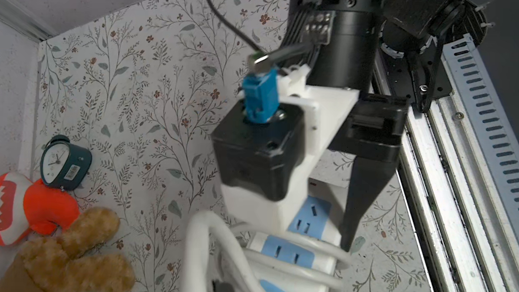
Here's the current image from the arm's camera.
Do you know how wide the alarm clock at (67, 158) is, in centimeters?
about 9.5 cm
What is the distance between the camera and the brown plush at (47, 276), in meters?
about 0.448 m
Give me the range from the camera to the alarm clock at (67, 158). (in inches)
about 21.6 in
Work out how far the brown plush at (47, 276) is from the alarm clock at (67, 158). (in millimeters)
about 196 mm
